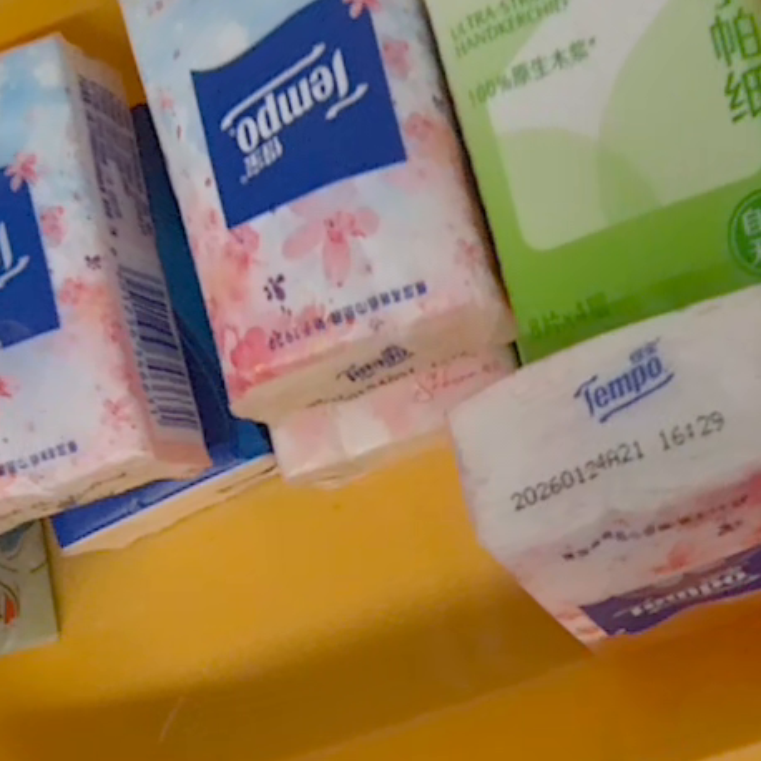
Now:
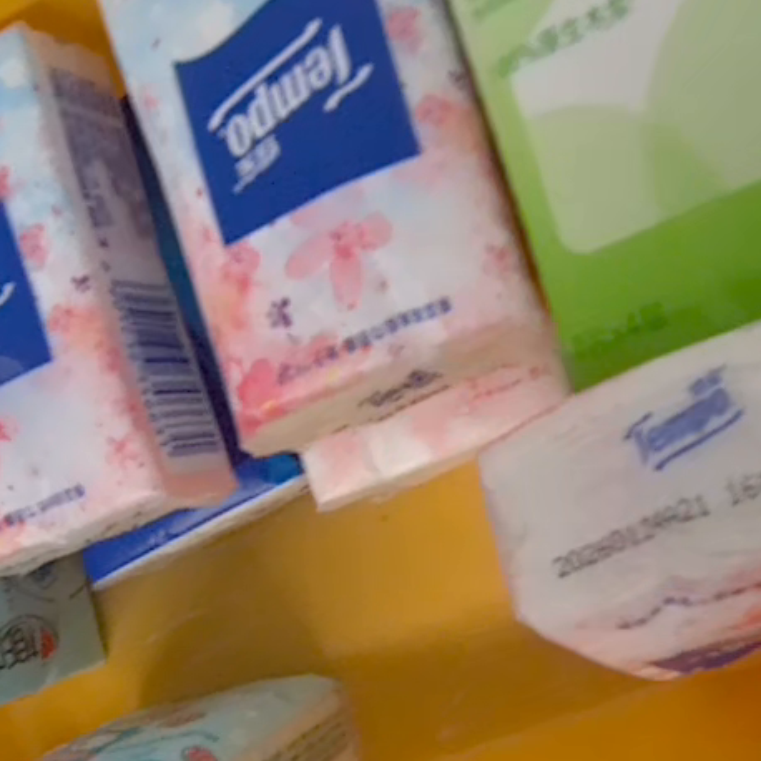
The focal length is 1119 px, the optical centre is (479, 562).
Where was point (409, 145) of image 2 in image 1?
[397, 152]
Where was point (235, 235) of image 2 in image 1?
[238, 219]
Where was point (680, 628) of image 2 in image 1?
[613, 565]
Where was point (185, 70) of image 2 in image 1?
[201, 78]
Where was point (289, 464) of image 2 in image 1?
[261, 440]
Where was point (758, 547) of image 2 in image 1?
[683, 485]
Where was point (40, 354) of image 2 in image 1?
[48, 321]
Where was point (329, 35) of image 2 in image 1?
[332, 57]
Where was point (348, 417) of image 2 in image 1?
[324, 391]
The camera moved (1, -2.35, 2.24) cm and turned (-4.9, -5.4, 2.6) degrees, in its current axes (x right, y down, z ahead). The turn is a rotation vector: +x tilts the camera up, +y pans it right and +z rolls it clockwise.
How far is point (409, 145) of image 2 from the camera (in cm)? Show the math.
In image 1: (397, 152)
Lens distortion: small, but non-square pixels can throw off triangulation
Estimated depth: about 15.5 cm
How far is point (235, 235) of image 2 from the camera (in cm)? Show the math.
In image 1: (238, 219)
Lens distortion: small, but non-square pixels can throw off triangulation
Estimated depth: about 16.4 cm
